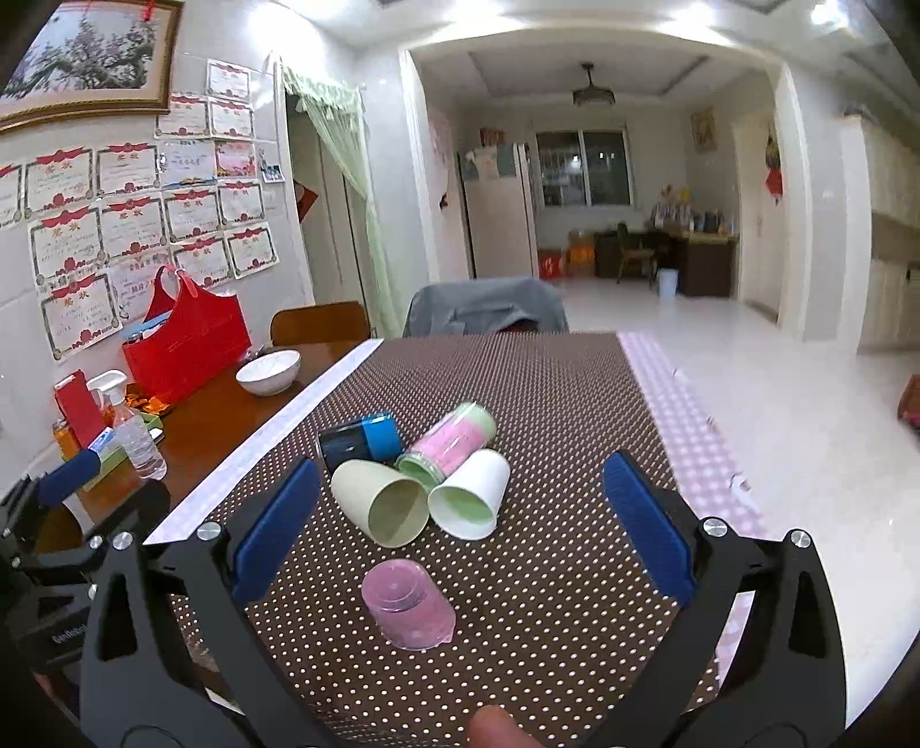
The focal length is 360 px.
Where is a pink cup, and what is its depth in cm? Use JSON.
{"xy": [409, 603], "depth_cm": 21.1}
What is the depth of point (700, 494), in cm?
32.2
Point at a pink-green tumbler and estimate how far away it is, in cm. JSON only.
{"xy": [452, 439], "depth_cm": 41.3}
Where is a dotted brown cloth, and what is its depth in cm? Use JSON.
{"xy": [545, 575], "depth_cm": 28.3}
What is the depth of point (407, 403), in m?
0.631
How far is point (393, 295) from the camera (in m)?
2.622
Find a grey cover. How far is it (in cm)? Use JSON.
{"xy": [485, 307], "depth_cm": 112.4}
